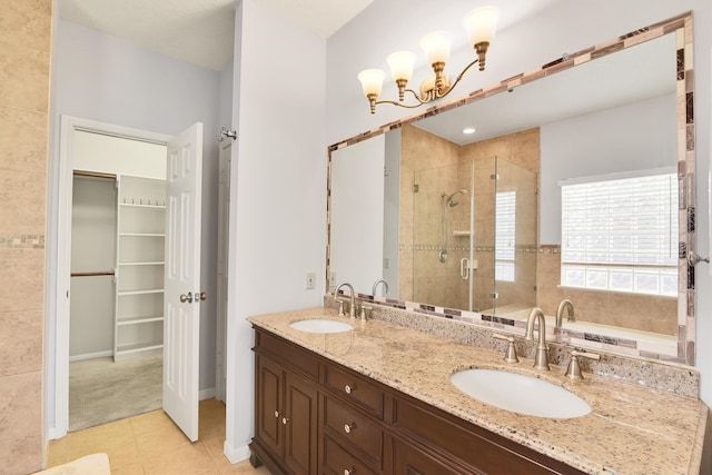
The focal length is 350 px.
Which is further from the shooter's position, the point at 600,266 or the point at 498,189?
the point at 498,189

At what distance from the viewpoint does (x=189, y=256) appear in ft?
7.59

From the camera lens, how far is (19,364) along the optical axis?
1.60 m

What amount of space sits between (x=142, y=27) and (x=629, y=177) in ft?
9.98

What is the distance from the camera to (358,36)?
227 cm

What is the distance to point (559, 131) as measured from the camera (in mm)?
1363

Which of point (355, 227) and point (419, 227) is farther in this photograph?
point (355, 227)

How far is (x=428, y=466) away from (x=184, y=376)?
76.5 inches

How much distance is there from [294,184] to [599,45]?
69.3 inches

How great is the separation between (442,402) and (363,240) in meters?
1.38

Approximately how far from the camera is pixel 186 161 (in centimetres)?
242

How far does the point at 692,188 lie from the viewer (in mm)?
1047

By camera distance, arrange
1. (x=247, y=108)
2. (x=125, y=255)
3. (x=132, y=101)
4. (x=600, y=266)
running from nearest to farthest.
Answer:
(x=600, y=266) → (x=247, y=108) → (x=132, y=101) → (x=125, y=255)

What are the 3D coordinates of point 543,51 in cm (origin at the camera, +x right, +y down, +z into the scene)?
(76, -75, 140)

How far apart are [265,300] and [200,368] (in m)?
1.27

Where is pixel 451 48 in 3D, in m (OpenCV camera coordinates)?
(0.47, -0.93, 1.71)

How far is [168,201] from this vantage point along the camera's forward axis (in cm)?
272

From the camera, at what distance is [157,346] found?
160 inches

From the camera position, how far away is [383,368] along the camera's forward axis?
1.25 m

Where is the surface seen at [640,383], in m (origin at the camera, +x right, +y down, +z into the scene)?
(0.91, 0.46, 1.10)

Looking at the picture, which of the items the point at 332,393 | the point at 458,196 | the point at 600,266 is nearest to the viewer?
the point at 600,266

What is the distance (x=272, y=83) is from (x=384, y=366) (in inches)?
75.3

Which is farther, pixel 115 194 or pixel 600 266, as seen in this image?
pixel 115 194
